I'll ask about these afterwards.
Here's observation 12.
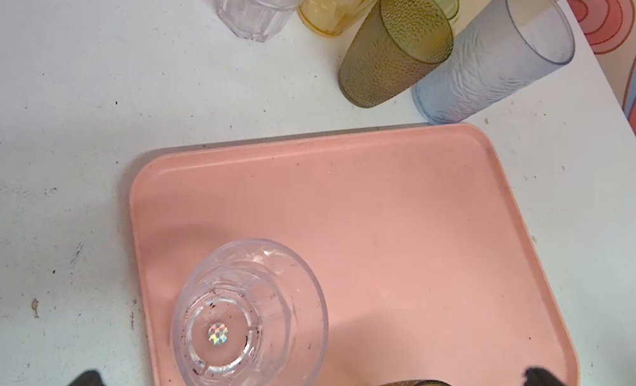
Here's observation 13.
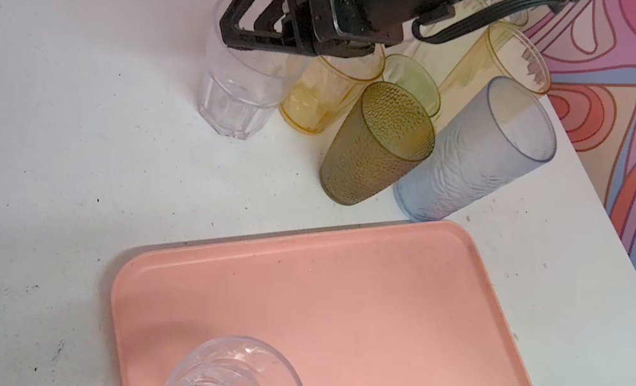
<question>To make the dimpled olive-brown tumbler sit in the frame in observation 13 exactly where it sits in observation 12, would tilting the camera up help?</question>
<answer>No.</answer>
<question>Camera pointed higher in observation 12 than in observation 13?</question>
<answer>No.</answer>
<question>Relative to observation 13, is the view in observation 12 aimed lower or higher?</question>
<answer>Lower.</answer>
